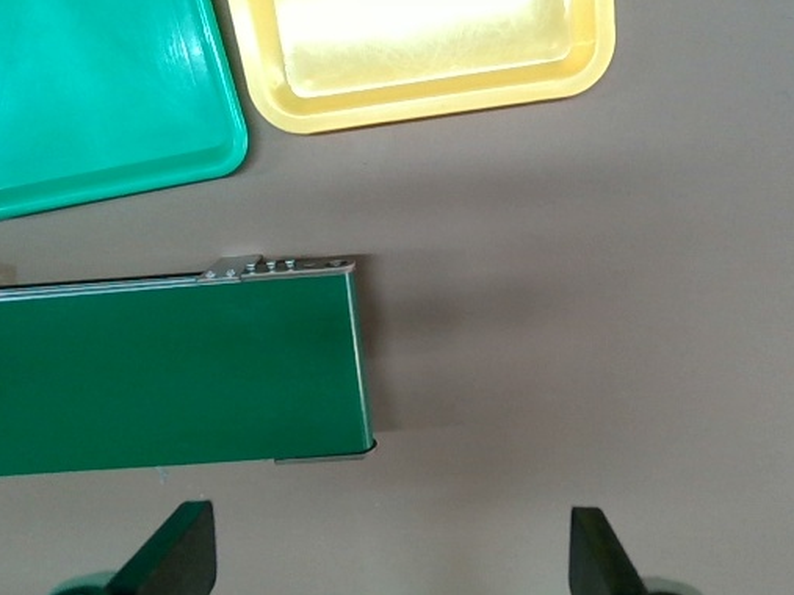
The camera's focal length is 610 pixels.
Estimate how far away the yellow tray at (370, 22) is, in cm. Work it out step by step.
Actual size ≈ 26.9 cm
Opposite edges: (235, 27), (614, 27)
Size in the image = 614 − 235 = 379 px
Depth = focal length × actual size / size in the image = 610 × 26.9 / 379 = 43.3 cm
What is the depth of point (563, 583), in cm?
62.2
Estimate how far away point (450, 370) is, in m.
0.540
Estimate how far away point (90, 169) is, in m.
0.478
